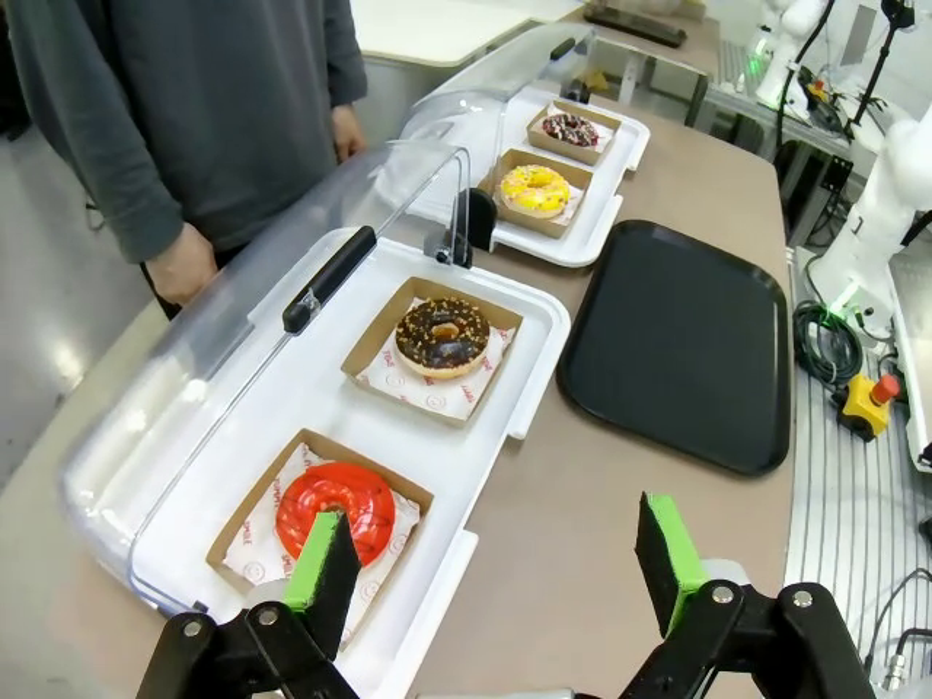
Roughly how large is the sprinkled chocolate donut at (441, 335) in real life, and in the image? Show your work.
Real size: about 9.0 cm
Edge pixels: (396, 337), (488, 337)
Apparent size = 488 - 396 = 92 px
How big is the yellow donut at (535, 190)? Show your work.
Real size: about 9.3 cm
Edge pixels: (503, 180), (568, 201)
Apparent size = sqrt((568 - 503)^2 + (201 - 180)^2) = 68 px
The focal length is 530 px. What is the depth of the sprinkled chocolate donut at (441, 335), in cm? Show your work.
Depth = focal length * real size / apparent size = 530 * 9.0 / 92 = 51.8 cm
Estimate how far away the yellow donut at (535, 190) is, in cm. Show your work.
Depth = focal length * real size / apparent size = 530 * 9.3 / 68 = 72.5 cm
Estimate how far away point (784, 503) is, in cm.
44.9
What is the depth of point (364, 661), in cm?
34.9
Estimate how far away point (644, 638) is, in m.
0.37
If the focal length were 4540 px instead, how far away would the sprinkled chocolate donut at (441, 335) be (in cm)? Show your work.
Depth = focal length * real size / apparent size = 4540 * 9.0 / 92 = 444.1 cm
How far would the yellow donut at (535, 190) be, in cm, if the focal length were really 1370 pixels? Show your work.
Depth = focal length * real size / apparent size = 1370 * 9.3 / 68 = 187.4 cm
